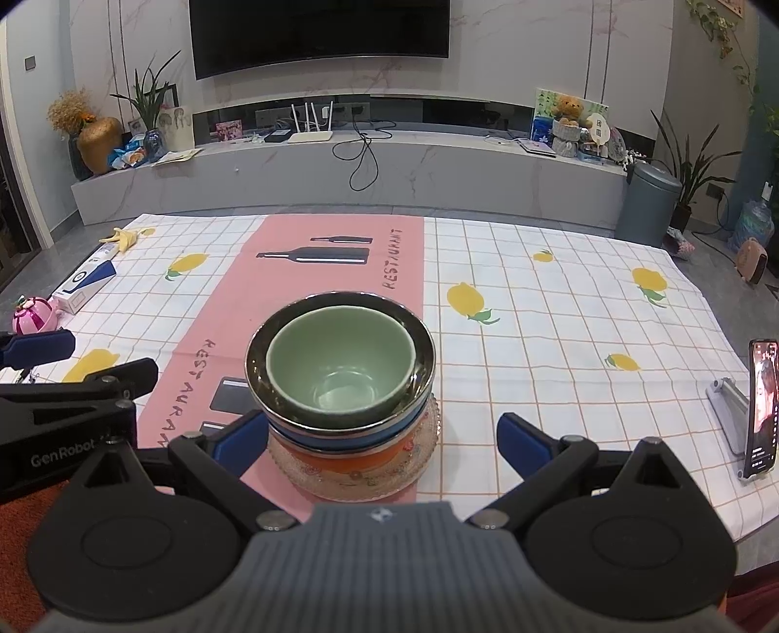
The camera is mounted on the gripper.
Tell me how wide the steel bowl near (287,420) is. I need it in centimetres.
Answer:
11.9
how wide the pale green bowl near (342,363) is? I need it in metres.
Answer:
0.094
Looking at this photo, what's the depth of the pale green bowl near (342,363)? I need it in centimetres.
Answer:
26.7
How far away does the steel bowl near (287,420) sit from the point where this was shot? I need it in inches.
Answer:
7.6
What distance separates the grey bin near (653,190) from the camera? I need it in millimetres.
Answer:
1119
